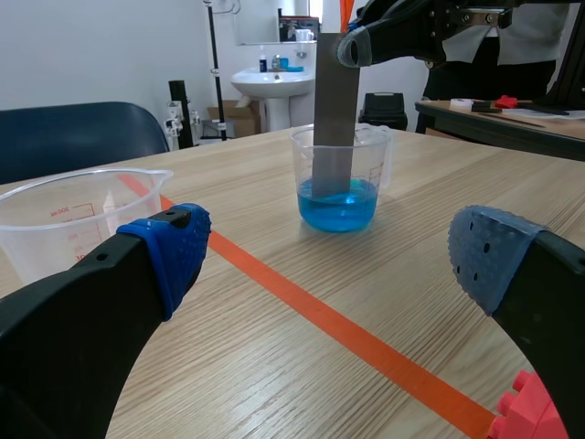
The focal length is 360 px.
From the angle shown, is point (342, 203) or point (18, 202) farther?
point (342, 203)

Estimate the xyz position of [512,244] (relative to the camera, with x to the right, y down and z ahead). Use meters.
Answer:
(0.053, 0.005, 0.087)

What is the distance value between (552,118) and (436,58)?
2.447 feet

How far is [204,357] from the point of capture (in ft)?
0.680

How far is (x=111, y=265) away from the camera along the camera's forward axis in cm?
7.8

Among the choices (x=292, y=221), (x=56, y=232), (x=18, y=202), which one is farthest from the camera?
(x=292, y=221)

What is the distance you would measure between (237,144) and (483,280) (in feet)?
2.037

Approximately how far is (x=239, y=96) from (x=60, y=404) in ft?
8.494

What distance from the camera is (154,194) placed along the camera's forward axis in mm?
203

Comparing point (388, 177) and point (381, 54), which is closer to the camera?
point (381, 54)

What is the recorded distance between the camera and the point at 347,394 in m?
0.183

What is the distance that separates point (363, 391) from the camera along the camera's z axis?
0.185 m

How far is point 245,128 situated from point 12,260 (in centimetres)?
250.5

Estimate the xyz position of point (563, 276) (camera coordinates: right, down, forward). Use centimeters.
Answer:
(5.6, 1.1, 7.4)

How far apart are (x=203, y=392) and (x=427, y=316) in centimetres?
14.7

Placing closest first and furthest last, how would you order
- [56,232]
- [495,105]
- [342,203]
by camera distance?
1. [56,232]
2. [342,203]
3. [495,105]

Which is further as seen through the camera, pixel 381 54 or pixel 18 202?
pixel 381 54

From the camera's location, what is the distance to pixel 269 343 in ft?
0.710

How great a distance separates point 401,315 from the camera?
0.238m

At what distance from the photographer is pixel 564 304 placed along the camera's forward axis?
75mm

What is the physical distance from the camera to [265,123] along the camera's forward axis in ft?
8.315

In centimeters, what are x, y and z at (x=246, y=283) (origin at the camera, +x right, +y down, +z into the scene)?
(-3.7, 4.4, 27.2)

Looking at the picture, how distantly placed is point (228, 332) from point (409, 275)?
0.144m
